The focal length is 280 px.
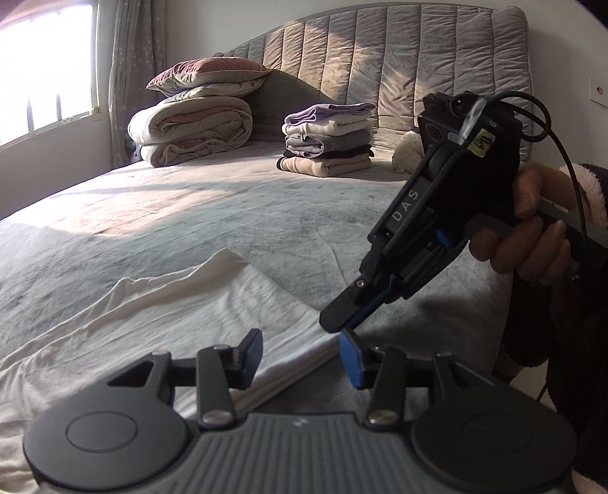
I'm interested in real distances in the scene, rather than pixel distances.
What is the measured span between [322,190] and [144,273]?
362 millimetres

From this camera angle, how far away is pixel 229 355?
100mm

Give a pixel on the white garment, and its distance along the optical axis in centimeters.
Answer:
(159, 326), 20.3 centimeters

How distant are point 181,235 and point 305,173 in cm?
38.5

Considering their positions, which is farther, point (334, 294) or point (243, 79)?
point (243, 79)

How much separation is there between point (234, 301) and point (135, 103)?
2.55m

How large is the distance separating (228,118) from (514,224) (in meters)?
1.26

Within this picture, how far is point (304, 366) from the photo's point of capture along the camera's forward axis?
6.58 inches

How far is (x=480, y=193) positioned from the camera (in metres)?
0.15

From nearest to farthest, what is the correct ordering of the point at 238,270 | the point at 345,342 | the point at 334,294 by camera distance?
the point at 345,342 < the point at 334,294 < the point at 238,270

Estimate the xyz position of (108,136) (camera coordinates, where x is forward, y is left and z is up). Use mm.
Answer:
(1878, 1668, 1143)

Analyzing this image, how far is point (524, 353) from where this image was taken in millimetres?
328

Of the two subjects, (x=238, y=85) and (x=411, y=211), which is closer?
(x=411, y=211)

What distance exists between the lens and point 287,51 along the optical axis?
3.540 ft

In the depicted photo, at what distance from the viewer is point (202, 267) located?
25.7 cm

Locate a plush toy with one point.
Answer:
(408,152)

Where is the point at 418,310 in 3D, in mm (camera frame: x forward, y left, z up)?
(215, -96, -35)

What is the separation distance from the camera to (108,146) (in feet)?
6.25

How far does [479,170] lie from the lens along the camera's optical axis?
137 mm
